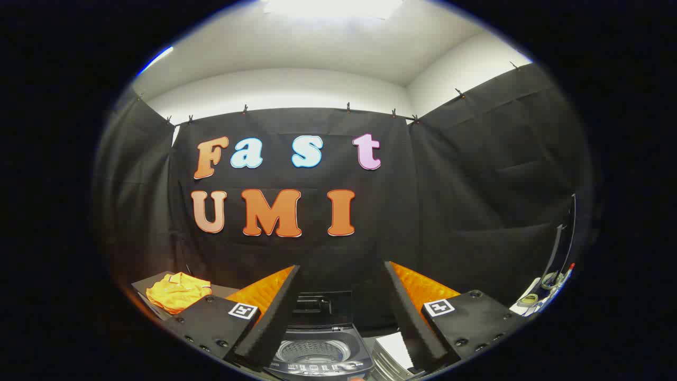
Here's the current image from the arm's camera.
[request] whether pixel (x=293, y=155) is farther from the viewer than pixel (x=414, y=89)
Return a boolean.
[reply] False
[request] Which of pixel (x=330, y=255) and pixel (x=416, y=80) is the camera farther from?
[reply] That would be pixel (x=416, y=80).
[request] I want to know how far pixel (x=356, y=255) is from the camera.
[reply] I'd estimate 38.2 inches.
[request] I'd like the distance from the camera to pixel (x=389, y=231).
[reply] It's roughly 40.6 inches from the lens.
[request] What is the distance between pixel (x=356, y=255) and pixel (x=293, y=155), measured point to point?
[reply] It comes to 31.9 inches.
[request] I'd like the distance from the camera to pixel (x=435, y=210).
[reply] It's about 39.8 inches away.
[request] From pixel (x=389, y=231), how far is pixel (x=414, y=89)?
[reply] They're about 85.0 inches apart.
